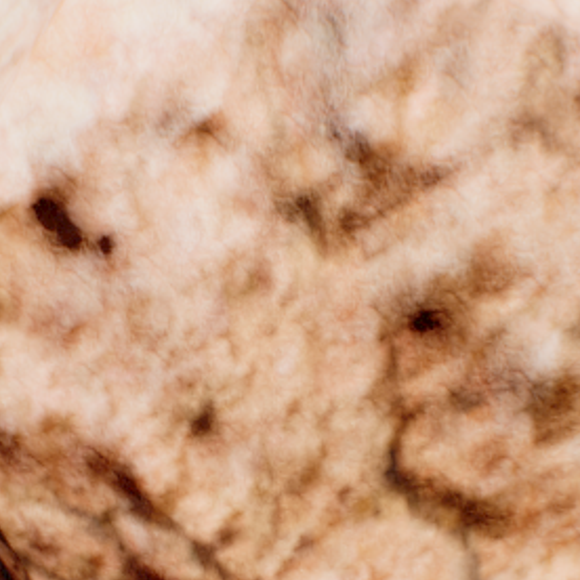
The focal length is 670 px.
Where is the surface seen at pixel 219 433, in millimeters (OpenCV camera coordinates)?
(-374, 770, 3435)

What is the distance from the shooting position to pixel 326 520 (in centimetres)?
348

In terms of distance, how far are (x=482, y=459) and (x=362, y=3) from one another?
2209 mm

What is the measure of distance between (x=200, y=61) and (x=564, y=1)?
1650 mm

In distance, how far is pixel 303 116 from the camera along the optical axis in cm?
334

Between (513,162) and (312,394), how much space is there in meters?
1.41

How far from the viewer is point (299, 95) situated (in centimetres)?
334

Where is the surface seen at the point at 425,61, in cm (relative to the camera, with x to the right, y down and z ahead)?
(59, -96, 332)

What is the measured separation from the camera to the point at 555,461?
344 cm

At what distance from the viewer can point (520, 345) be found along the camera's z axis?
337 cm

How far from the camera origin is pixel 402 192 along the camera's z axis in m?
3.33

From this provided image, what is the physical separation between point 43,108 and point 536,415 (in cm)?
282

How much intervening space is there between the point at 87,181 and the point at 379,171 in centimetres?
138

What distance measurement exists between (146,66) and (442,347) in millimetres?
1912

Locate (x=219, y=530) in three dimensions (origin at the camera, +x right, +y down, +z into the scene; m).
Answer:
(-0.39, 1.33, 3.50)

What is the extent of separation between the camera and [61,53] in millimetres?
3350

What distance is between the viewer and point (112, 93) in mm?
3349

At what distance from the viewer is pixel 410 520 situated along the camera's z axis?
3.48 metres
